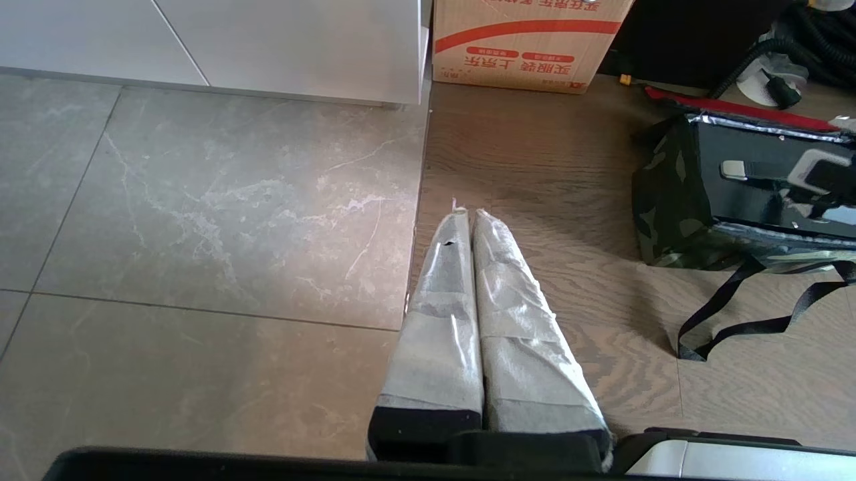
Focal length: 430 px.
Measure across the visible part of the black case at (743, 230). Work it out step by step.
Actual span ≈ 34.1 cm
Endpoints: (743, 119), (743, 335)
Span in pixels = 335 − 119 = 216 px
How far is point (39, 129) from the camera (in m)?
0.810
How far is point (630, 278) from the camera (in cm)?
72.2
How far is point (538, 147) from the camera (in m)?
0.809
